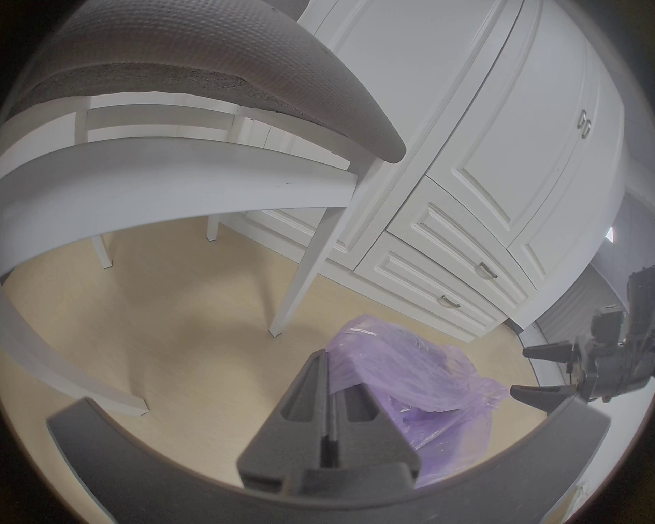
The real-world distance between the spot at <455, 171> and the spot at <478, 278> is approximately 38.2 centimeters.
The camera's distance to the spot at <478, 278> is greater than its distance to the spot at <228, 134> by 17.7 centimeters.
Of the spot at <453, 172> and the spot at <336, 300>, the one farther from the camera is the spot at <336, 300>.
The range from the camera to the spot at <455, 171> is 35.4 centimeters.
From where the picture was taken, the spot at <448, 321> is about 65.9 centimeters away.
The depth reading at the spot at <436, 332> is 69.5 centimeters.
